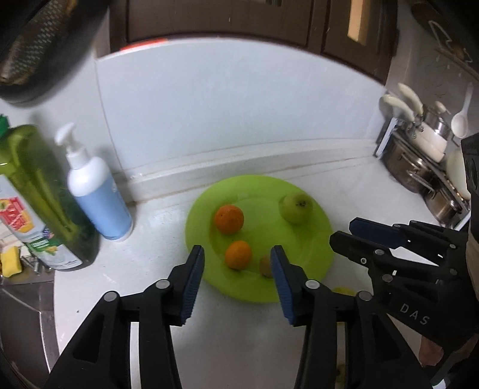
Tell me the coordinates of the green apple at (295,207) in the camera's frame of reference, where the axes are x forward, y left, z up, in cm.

(25.4, -8.3, -0.6)

